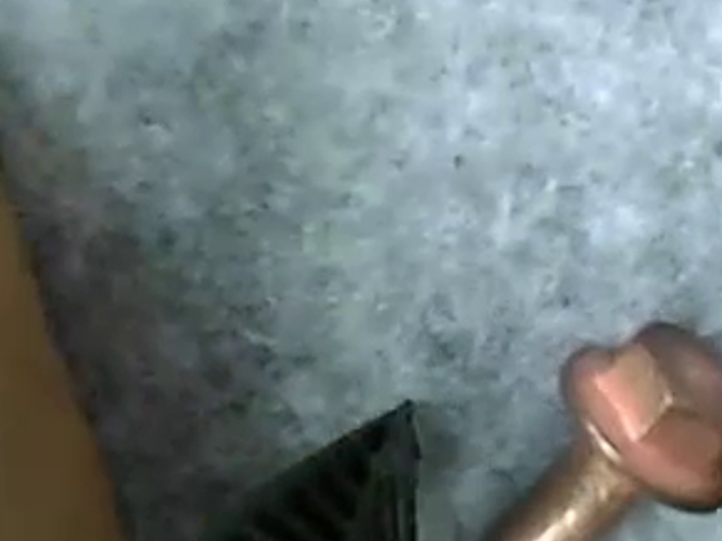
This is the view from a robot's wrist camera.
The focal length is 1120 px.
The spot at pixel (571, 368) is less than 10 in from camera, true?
yes
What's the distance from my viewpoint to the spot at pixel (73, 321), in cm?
12.4 cm
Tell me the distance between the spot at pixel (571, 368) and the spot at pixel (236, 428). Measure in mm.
38 mm
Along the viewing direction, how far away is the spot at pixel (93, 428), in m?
0.129 m
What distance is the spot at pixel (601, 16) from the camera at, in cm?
10.2 cm
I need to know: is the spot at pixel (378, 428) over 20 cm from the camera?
no
